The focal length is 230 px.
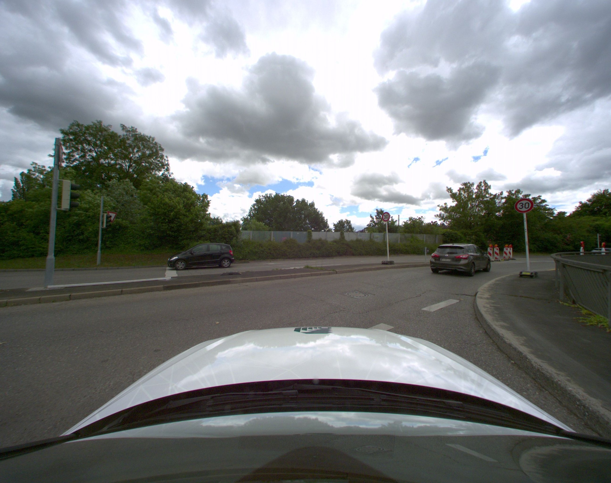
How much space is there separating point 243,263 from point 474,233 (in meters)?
30.5

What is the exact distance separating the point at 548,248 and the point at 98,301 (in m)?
49.2

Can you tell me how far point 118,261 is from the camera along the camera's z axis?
49.6 ft

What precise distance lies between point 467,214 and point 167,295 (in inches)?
1440

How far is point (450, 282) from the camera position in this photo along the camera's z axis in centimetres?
872

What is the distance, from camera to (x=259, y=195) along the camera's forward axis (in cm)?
5984

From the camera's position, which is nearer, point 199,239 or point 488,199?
point 199,239

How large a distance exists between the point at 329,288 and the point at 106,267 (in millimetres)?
14578

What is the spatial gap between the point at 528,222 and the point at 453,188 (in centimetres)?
1098

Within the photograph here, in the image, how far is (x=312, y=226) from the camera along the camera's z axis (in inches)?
1802

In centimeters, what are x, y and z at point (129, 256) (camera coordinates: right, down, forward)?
(-1260, 113, 1594)

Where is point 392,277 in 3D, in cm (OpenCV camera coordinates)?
(359, 158, 991)

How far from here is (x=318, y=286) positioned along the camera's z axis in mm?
7757

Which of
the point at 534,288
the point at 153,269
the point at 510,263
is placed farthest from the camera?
the point at 510,263

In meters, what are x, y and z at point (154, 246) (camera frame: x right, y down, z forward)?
(-11.81, 0.51, 17.38)

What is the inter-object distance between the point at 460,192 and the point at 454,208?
3375 millimetres

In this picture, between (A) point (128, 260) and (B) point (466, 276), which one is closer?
(B) point (466, 276)

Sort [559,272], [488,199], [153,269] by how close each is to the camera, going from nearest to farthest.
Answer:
1. [559,272]
2. [153,269]
3. [488,199]

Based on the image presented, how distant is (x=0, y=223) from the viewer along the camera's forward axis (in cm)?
1458

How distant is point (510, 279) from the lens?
27.7 ft

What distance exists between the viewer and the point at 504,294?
19.9ft

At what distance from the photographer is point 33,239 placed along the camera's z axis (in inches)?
574

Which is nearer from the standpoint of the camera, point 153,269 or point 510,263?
point 153,269
